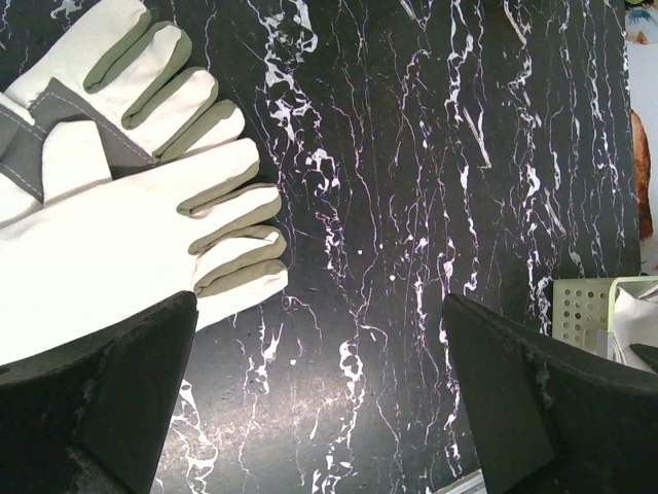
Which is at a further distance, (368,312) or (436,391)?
(436,391)

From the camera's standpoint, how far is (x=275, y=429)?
371 millimetres

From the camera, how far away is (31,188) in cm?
27.6

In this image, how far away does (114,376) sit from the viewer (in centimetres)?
9.2

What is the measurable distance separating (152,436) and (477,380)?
9.4 centimetres

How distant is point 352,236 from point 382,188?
2.46 inches

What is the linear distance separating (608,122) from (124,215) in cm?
68.8

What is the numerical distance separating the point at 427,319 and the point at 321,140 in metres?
0.23

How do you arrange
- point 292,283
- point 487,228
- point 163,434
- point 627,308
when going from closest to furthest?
point 163,434 → point 292,283 → point 487,228 → point 627,308

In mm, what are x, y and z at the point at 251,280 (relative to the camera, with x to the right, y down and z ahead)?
(-60, 26, 347)

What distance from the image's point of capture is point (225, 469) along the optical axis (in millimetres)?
351

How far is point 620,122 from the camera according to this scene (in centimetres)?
62.9

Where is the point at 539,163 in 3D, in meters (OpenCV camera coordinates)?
(0.293, -0.118, 0.538)

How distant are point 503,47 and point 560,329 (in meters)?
0.38

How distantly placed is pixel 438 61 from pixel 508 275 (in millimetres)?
274

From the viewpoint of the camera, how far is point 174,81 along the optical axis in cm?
31.7

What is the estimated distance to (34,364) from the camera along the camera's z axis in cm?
8.1

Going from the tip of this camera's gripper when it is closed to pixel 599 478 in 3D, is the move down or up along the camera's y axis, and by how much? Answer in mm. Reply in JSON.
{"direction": "down", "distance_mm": 20}

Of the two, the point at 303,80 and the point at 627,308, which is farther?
the point at 627,308

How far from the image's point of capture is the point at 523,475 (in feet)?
0.30

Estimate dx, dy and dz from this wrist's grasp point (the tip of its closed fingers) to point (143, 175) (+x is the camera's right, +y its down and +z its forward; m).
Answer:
(-0.133, -0.075, 0.152)

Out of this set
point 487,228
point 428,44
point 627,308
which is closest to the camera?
point 428,44

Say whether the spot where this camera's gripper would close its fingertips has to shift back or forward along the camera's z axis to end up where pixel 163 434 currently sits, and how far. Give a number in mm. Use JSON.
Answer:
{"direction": "back", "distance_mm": 28}

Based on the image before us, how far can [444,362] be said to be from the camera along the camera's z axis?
0.46 meters

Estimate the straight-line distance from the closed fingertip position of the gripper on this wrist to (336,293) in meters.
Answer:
0.25

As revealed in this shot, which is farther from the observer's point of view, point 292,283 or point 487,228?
point 487,228

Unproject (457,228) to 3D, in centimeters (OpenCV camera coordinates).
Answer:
(15.9, -2.5, 47.1)
